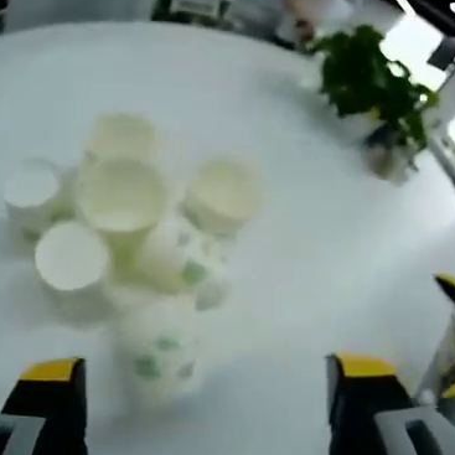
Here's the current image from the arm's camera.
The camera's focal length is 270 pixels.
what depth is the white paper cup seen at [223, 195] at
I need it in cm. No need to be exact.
around 23 cm
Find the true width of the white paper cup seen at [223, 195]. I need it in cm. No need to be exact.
around 6 cm
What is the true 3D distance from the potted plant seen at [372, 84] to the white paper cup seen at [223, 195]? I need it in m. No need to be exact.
around 0.49 m
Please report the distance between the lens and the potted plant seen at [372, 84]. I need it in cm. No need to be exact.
around 39 cm
